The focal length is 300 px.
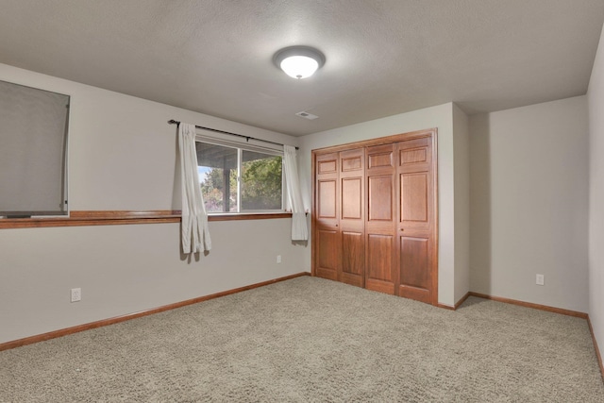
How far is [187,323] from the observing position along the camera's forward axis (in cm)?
301

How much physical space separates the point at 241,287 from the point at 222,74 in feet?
8.96

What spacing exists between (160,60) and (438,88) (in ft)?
8.48

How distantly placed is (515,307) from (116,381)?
13.2 feet

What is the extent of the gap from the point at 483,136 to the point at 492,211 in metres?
0.97

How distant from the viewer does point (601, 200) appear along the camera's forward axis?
2.22m

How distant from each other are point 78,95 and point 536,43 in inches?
154

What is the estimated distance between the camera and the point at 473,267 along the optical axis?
12.9 feet

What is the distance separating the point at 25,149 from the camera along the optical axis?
8.59ft

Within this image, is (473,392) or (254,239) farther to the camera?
(254,239)

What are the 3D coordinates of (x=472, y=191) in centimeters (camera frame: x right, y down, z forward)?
(224, -14, 395)

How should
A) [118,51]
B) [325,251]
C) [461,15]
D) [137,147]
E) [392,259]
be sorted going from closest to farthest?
[461,15]
[118,51]
[137,147]
[392,259]
[325,251]

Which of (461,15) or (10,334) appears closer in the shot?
(461,15)

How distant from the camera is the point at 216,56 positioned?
2.39 m

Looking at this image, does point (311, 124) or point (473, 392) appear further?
point (311, 124)

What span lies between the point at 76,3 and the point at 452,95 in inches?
129

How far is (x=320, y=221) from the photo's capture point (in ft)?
16.1

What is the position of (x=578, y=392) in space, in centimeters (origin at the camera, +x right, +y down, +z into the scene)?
(177, 122, 192)

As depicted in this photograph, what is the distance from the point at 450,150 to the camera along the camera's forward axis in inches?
136

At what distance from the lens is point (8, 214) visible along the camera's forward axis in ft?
8.30

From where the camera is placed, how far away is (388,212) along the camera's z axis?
13.3ft

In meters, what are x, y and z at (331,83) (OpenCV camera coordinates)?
(0.29, -1.14, 2.91)

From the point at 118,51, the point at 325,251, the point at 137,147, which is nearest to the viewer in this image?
the point at 118,51
